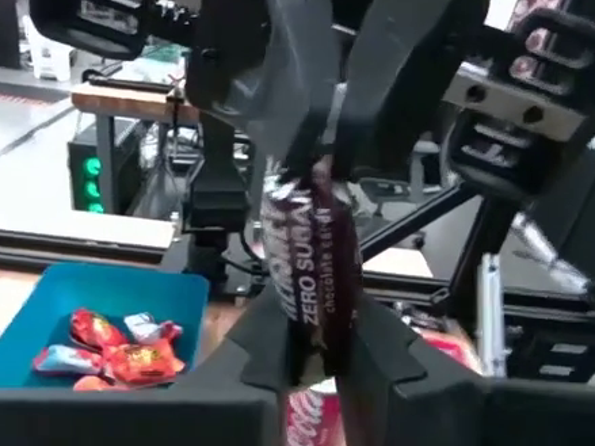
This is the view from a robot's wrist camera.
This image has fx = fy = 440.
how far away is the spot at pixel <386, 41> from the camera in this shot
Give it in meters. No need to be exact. 0.10 meters
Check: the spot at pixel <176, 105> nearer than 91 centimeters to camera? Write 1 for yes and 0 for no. 0
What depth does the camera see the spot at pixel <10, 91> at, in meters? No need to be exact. 4.17 meters
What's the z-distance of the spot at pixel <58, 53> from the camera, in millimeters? 4677 millimeters
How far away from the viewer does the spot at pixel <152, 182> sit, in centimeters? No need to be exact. 256 centimeters
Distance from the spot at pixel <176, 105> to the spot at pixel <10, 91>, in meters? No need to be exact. 3.71 meters
